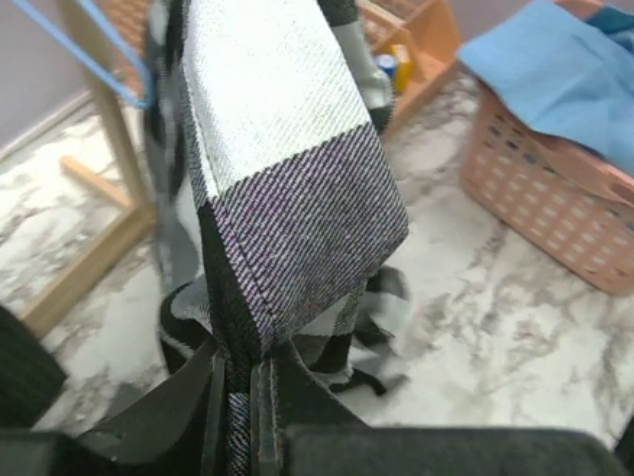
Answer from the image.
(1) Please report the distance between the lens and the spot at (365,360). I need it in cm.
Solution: 54.1 centimetres, roughly.
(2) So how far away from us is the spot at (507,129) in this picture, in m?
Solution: I'd estimate 0.566 metres.
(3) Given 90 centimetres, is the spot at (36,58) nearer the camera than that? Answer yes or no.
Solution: yes
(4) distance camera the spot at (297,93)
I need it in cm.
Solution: Estimated at 10.5 centimetres.
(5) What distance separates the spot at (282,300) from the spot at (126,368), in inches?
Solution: My estimate is 19.5 inches.
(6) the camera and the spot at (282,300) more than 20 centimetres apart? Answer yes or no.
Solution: no
